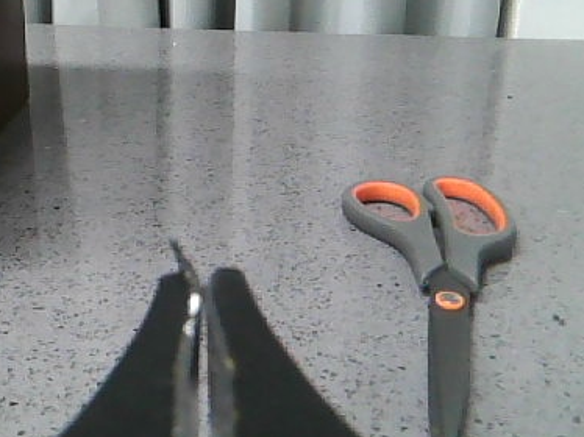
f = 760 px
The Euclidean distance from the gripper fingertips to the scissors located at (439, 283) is 21.6 cm.
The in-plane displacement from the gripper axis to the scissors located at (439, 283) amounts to 9.7 cm to the right and 10.0 cm down.
